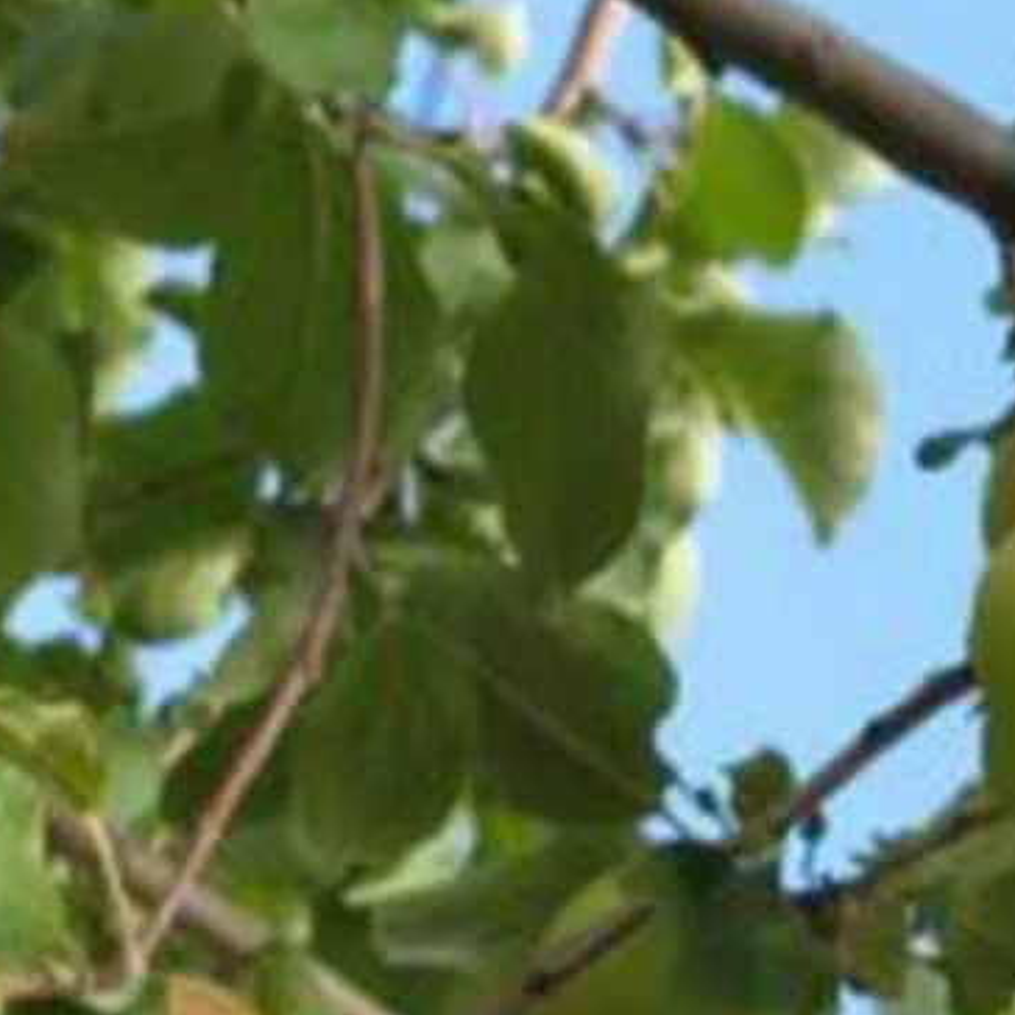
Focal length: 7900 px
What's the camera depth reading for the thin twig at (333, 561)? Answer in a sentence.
As far as I can tell, the thin twig at (333, 561) is 1.50m from the camera.

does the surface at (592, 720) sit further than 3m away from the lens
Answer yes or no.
no

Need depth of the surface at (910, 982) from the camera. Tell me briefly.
Measured from the camera, the surface at (910, 982) is 1.58m away.

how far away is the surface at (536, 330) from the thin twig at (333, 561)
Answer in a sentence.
distance from the thin twig at (333, 561) to the surface at (536, 330) is roughly 0.16m

